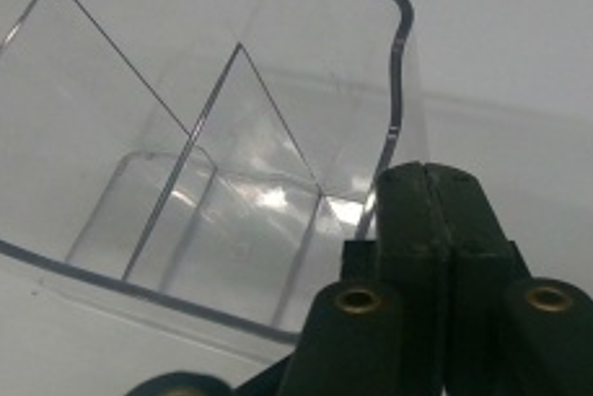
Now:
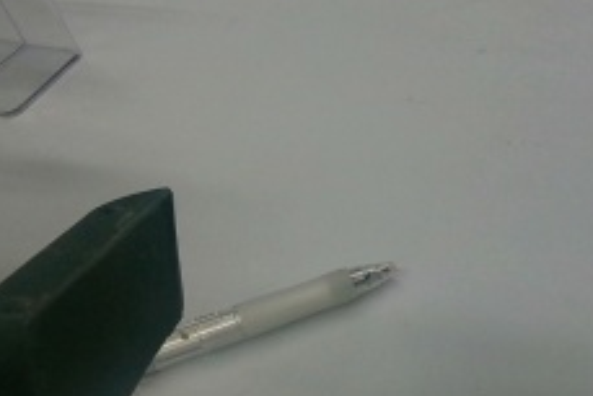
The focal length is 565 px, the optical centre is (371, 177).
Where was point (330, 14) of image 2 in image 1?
out of view
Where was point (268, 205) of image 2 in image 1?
out of view
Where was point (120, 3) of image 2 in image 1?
[428, 91]
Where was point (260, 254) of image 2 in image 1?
out of view
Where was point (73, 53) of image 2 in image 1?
hidden
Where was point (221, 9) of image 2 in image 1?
out of view
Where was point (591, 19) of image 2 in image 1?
out of view
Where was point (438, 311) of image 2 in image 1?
out of view
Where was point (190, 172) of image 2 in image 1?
out of view
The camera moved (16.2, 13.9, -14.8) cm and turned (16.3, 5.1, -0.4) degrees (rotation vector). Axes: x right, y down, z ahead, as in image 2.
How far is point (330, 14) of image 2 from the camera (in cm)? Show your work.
Same point in image 1: out of view, so can't triangulate
Estimated depth ~ 32.5 cm
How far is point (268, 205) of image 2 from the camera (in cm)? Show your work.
Same point in image 1: out of view, so can't triangulate
Estimated depth ~ 23.0 cm
